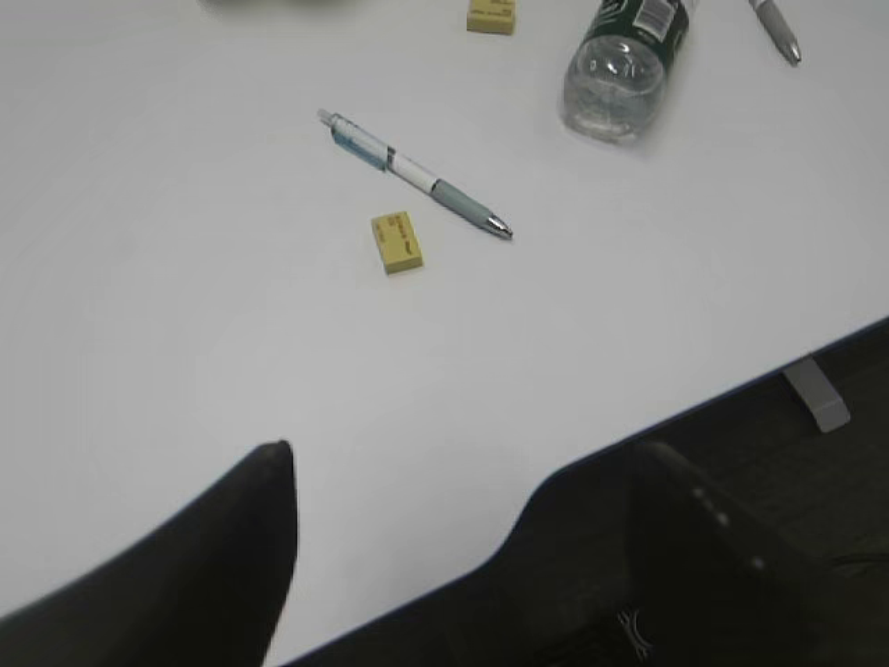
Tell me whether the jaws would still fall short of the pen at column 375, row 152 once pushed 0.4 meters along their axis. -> No.
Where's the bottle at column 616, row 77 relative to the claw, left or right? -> Right.
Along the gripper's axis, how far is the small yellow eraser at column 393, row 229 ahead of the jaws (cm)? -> 27.2 centimeters.
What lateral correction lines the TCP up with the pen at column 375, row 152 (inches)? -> Left by 1.8 inches.
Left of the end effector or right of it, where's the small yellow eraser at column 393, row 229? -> Left.
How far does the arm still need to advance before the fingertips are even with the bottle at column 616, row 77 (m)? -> 0.317 meters.
